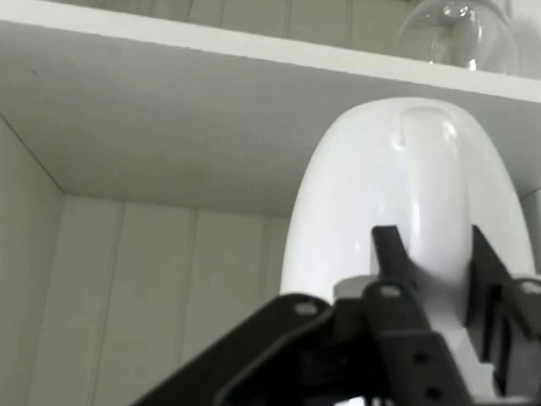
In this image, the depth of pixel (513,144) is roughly 328 mm.
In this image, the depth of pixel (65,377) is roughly 480 mm.
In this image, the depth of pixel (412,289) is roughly 125 mm.
